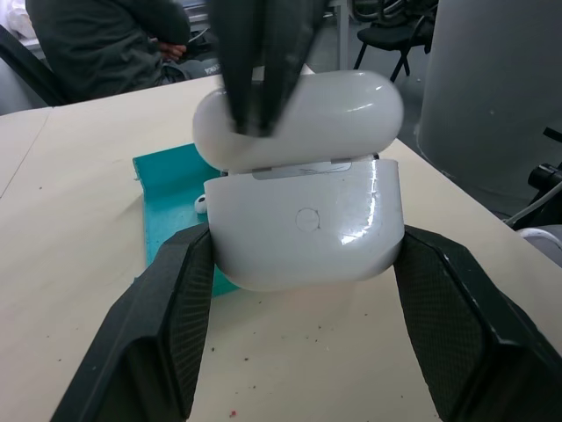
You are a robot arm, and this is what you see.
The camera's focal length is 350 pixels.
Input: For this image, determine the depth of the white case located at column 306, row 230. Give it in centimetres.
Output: It's 8.7 centimetres away.
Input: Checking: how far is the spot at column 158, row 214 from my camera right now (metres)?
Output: Its depth is about 0.321 metres.
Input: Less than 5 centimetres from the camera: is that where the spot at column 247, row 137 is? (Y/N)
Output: N
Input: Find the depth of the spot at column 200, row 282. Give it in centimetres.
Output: Somewhere near 8.4 centimetres.
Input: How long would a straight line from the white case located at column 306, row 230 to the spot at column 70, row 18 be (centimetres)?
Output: That's roughly 105.2 centimetres.
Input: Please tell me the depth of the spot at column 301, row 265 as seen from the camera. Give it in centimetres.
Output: Close to 8.7 centimetres.
